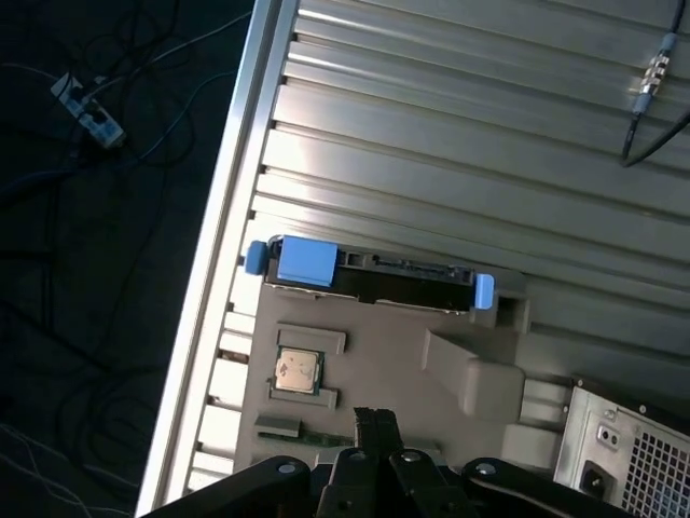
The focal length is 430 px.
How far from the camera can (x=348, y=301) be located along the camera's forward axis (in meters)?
0.35

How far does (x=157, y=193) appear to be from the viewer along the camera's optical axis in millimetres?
1165

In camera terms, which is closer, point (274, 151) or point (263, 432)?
point (263, 432)

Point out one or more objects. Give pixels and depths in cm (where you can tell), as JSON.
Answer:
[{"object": "light-blue carrier rail", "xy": [305, 262], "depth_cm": 20.1}, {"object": "disk", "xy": [410, 273], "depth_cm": 20.7}, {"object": "grey holder tray", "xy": [388, 341], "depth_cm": 35.2}, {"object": "cable", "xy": [647, 97]}, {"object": "processor chip", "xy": [299, 369], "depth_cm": 34.2}]

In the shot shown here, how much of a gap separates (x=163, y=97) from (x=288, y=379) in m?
1.10

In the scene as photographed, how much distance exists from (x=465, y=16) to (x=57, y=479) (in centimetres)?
143.4

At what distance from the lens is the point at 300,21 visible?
1.202ft

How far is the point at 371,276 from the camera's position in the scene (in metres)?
0.21

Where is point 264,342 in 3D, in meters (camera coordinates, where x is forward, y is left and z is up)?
(0.350, 0.066, -0.064)

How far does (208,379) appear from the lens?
357 mm

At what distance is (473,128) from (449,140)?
0.080 ft

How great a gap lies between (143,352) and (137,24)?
2.976ft

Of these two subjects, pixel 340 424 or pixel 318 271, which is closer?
pixel 318 271

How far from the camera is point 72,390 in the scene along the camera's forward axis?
3.770 feet

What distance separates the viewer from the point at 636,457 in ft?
0.94

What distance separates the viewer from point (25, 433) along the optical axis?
114.8 cm

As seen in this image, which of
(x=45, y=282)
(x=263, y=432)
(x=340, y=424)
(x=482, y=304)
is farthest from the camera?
(x=45, y=282)

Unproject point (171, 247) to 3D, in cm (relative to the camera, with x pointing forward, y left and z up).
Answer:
(116.1, 47.3, 4.7)
